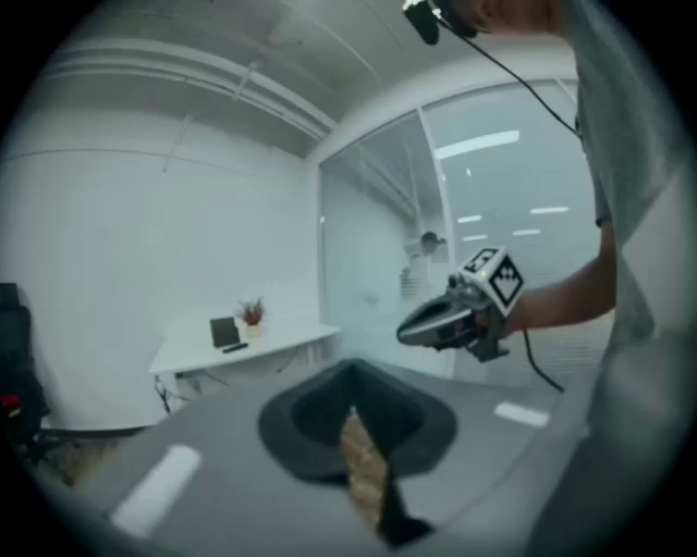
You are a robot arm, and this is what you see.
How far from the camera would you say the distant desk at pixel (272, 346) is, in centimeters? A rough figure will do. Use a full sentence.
The distant desk at pixel (272, 346) has a depth from the camera of 87 centimeters.
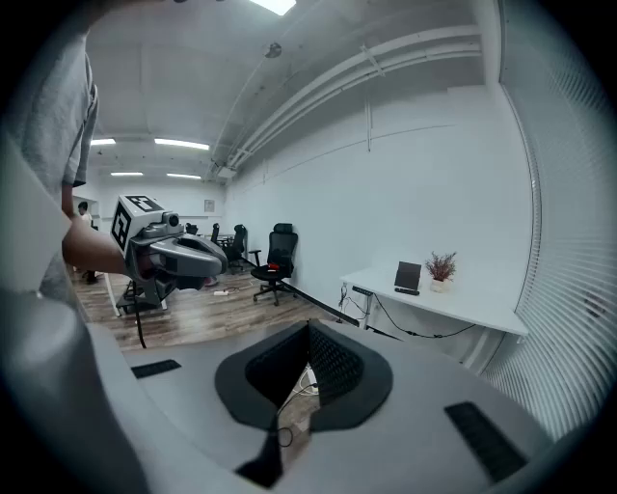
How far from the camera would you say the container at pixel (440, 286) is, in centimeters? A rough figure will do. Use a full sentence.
The container at pixel (440, 286) has a depth from the camera of 76 centimeters.
